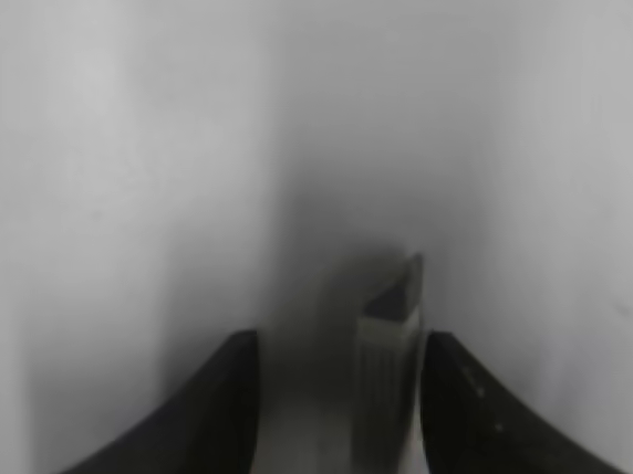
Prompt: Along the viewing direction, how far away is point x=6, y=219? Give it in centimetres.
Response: Roughly 10.8 centimeters from the viewpoint.

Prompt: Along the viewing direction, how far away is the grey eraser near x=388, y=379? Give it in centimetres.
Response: Roughly 10.6 centimeters from the viewpoint.

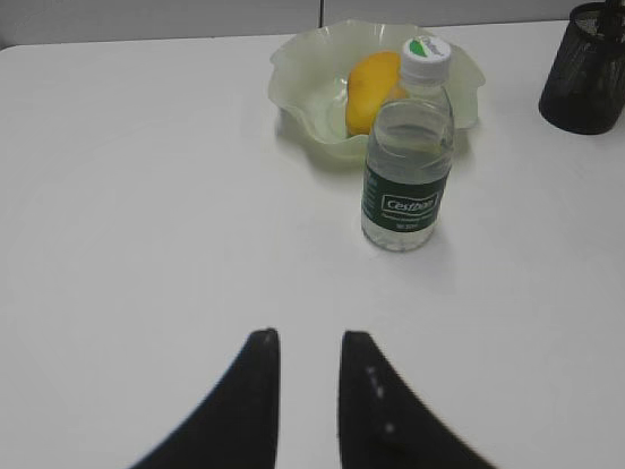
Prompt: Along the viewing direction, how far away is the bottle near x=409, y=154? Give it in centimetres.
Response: Roughly 39.2 centimeters from the viewpoint.

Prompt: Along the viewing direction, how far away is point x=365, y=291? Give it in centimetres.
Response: Roughly 43.6 centimeters from the viewpoint.

